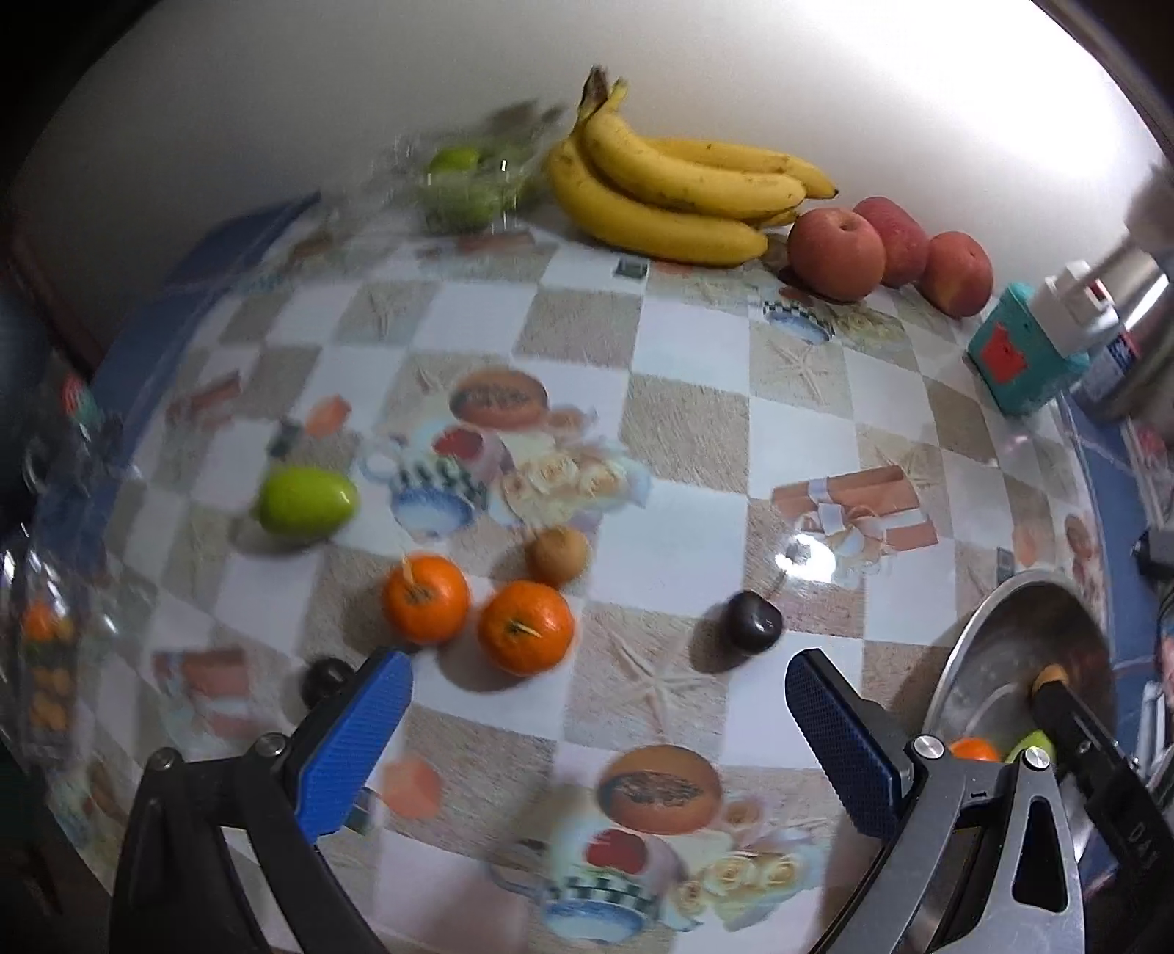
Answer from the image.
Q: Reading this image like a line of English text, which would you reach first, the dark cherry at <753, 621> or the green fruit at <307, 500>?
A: the green fruit
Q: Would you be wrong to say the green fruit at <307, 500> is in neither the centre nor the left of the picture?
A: yes
